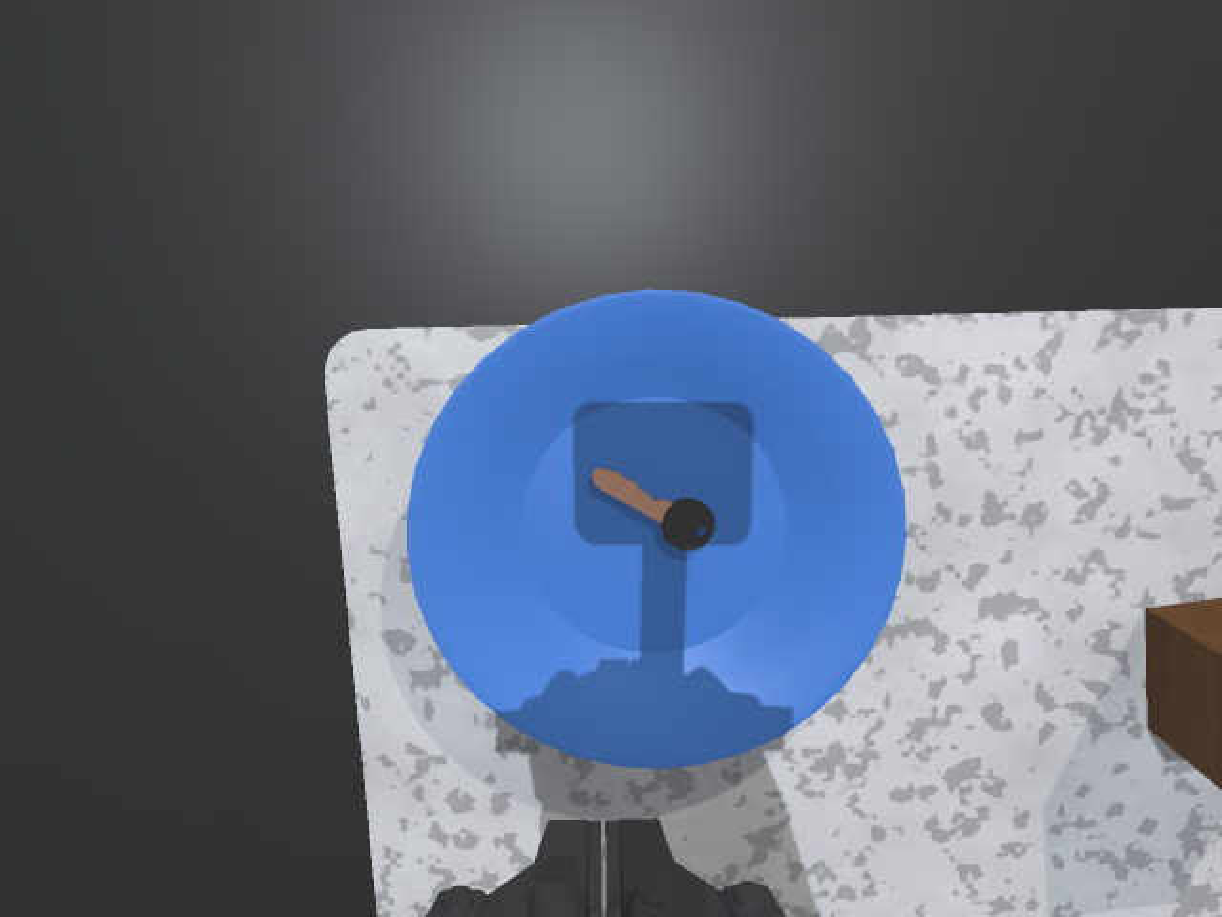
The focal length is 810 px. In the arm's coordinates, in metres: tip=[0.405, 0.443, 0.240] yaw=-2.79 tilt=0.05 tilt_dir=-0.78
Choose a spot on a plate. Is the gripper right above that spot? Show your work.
Plate: at (604, 575)
Spot straight below the gripper: (609, 567)
Gap right in the image ≈ -0.002 m
Gap up in the image ≈ -0.003 m
Image right, in the arm's axes = (cos(yaw), sin(yaw)) = (cos(-2.79), sin(-2.79)) = (-0.939, -0.344)
Image up, in the arm's axes = (-sin(yaw), cos(yaw)) = (0.344, -0.939)
Move = gap right × image right + gap up × image up = -0.002 × (-0.939, -0.344) + (-0.003) × (0.344, -0.939) = (0.001, 0.004) m
Goal = tip + move = (0.405, 0.443) + (0.001, 0.004) = (0.406, 0.447) m
Length of the move = √(0.001² + 0.004²) = 0.004 m
Lined up (within 0.02 m)? 0.004 < 0.02, so yes
